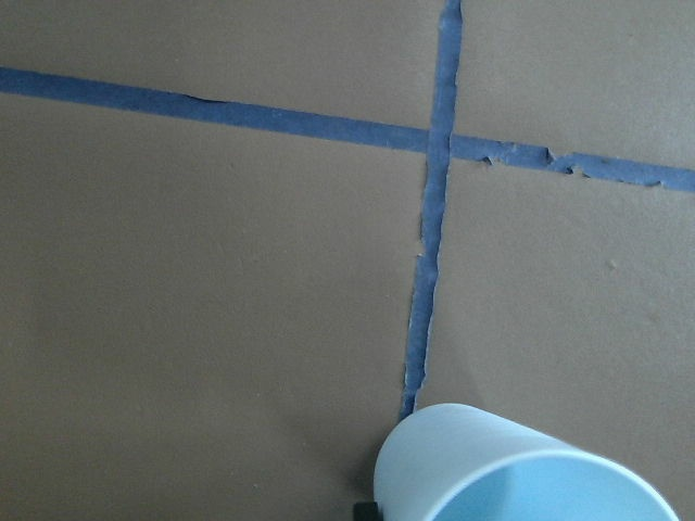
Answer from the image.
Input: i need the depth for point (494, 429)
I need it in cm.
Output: 17.9 cm
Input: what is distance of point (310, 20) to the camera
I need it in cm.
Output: 20.4 cm
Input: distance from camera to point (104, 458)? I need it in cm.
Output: 19.1 cm
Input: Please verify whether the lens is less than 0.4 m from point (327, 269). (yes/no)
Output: Yes
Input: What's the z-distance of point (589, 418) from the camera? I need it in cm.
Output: 21.0 cm
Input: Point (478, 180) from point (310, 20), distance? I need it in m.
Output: 0.095 m
